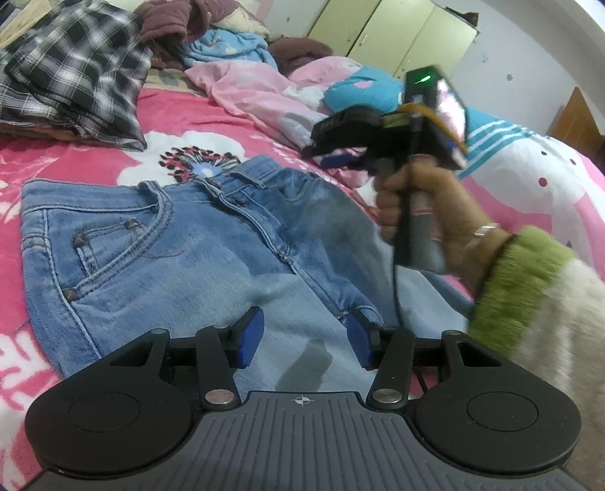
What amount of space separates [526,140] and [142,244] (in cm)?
73.1

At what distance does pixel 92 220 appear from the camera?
15.0 centimetres

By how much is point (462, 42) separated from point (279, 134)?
1.843 m

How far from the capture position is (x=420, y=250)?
0.655 feet

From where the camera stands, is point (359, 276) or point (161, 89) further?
point (161, 89)

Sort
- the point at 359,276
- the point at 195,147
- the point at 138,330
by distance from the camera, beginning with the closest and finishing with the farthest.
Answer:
the point at 138,330
the point at 359,276
the point at 195,147

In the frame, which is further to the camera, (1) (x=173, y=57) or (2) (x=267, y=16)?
(2) (x=267, y=16)

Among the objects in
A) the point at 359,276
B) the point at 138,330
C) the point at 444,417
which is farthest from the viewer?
the point at 359,276

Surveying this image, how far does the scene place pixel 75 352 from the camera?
0.094 meters

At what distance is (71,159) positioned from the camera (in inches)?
7.89

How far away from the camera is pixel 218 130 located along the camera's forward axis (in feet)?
1.416

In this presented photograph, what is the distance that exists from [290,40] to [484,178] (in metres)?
0.905

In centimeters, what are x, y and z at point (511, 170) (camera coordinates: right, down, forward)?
(44.6, -16.8, 47.1)

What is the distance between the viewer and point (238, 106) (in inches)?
22.10

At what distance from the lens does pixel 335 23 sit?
1.522 m

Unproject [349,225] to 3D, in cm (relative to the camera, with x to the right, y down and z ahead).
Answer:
(5.0, -2.6, 31.1)

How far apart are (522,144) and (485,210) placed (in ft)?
0.615

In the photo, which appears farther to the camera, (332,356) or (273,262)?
(273,262)

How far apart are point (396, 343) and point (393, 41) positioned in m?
2.067

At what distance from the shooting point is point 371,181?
50.0 centimetres

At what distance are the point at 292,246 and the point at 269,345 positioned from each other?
0.390 feet

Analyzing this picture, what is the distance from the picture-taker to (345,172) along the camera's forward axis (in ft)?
1.712

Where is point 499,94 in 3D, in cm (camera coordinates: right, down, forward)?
(163.9, -128.6, 168.8)
